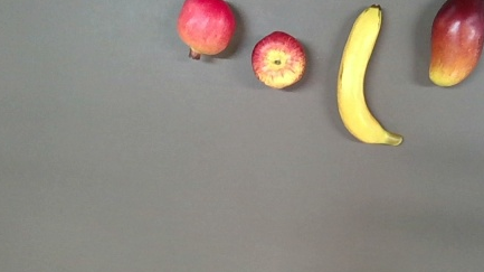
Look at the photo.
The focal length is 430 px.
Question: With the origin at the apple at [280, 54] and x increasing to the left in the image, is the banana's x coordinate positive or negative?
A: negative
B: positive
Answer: A

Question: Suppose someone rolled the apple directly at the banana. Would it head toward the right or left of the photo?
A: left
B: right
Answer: B

